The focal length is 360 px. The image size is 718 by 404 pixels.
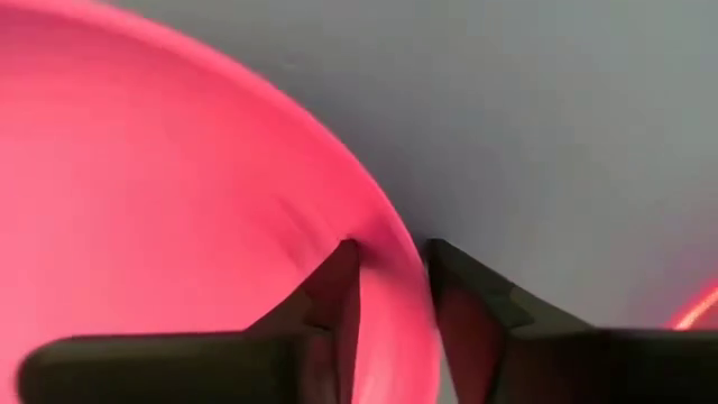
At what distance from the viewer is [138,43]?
8.6cm

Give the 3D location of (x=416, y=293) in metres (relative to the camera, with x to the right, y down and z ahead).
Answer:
(0.016, 0.025, 0.101)

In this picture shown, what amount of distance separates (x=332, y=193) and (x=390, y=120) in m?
0.02

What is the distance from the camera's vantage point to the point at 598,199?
98 mm

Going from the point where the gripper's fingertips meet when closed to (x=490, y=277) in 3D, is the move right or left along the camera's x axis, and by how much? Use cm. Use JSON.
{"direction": "right", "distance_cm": 1.8}

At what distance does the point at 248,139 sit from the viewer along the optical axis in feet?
0.31

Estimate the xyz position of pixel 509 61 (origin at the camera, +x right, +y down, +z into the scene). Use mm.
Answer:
(36, -34, 86)

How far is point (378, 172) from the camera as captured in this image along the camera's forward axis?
98 mm

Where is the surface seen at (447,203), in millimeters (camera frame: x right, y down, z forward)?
(24, 0, 101)

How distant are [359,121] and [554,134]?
0.05 m

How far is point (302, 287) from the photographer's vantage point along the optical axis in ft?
0.25

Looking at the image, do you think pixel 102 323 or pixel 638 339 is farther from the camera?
pixel 102 323

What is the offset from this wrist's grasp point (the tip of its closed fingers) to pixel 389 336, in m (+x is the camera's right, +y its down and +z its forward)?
(-0.001, 0.023, 0.004)

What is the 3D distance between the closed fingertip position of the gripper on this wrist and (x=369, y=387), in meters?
0.05

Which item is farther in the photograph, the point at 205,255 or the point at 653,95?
the point at 205,255

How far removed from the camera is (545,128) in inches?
3.62

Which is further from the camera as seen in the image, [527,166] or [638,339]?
[527,166]

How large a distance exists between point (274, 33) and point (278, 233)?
0.05m

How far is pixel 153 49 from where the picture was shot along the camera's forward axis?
0.09 metres

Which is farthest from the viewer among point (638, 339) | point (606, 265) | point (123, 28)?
point (606, 265)

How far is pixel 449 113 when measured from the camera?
92 mm

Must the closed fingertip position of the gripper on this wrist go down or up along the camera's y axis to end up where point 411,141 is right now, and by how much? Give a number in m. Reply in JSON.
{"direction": "up", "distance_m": 0.034}

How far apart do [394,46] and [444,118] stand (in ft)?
0.07

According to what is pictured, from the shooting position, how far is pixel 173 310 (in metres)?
0.11

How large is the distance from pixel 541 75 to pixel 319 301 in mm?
73

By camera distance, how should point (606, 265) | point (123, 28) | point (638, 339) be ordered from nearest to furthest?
point (638, 339) < point (123, 28) < point (606, 265)

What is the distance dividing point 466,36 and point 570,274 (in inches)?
2.92
